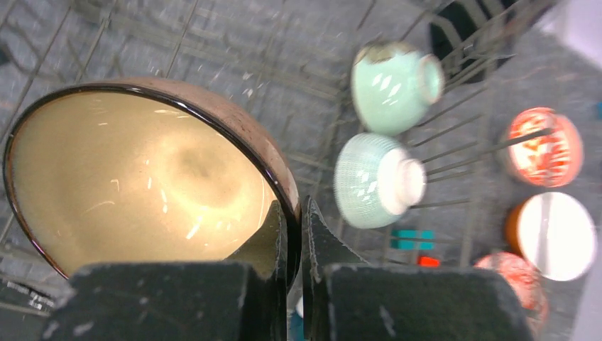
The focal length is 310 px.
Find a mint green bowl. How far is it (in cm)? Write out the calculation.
Pixel: (397, 77)
Edges: (351, 88), (443, 88)
Size in pixels = 443 - 351 = 92 px
Real size ~ 10.5 cm
Distance = focal length * real size / size in pixels = 310 * 10.5 / 92 = 35.4 cm
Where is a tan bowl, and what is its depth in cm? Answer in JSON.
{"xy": [147, 172], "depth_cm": 17.0}
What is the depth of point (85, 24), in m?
0.398
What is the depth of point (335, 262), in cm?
7.7
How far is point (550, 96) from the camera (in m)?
0.512
